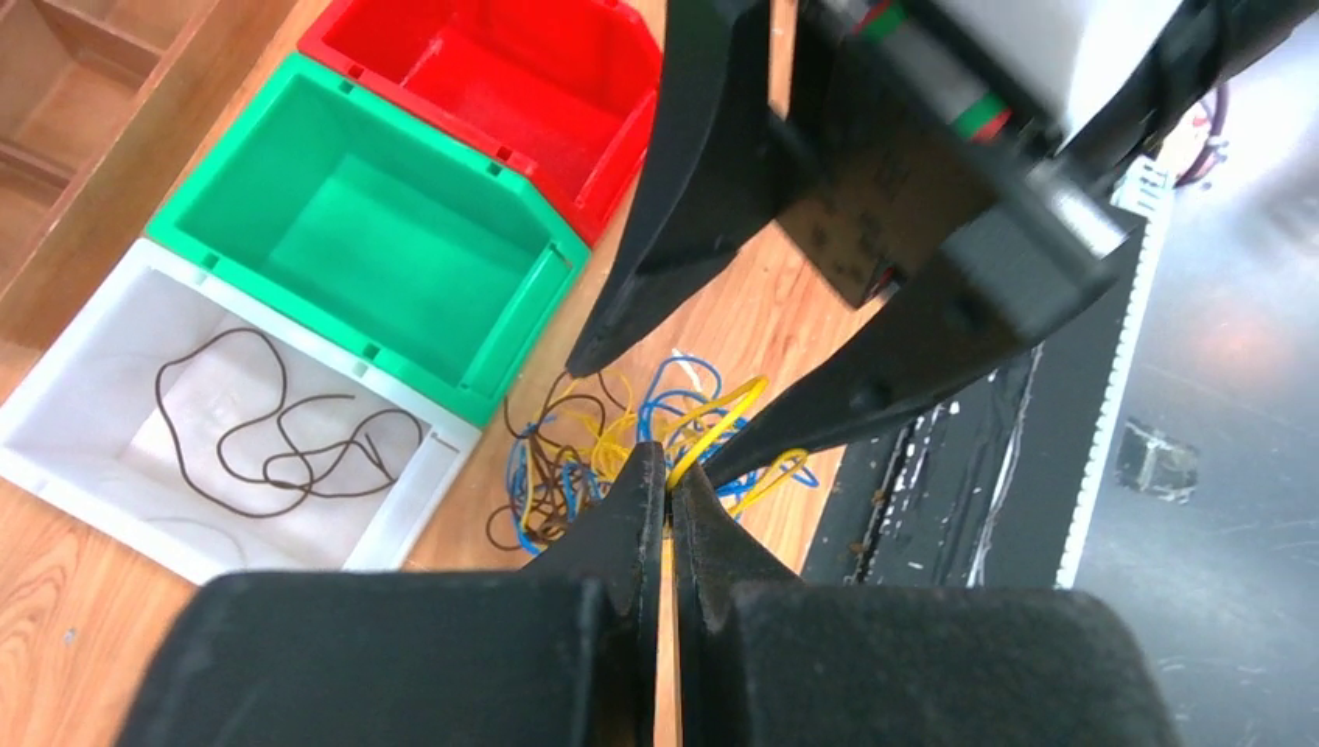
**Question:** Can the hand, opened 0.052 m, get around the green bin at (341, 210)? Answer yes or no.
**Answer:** No.

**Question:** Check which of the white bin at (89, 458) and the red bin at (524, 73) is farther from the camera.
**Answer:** red bin

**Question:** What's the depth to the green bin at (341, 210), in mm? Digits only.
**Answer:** 411

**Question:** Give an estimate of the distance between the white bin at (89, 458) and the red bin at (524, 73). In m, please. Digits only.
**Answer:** 0.332

